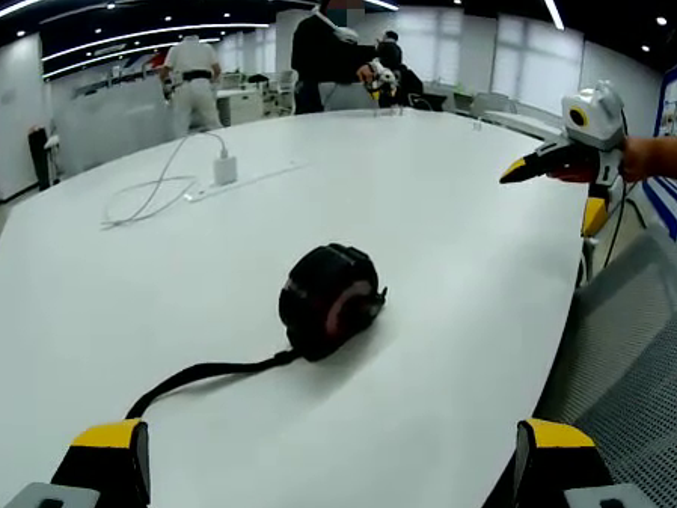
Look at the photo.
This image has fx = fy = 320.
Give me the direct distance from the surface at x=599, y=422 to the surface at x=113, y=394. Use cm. 42.6 centimeters
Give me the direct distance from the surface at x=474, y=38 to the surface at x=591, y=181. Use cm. 590.8 centimeters
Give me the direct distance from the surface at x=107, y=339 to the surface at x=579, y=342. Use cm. 52.8 centimeters
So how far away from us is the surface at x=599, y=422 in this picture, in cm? 17.4 centimeters
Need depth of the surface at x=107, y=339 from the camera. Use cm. 26.0 centimeters
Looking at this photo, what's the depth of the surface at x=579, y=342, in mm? 288 millimeters
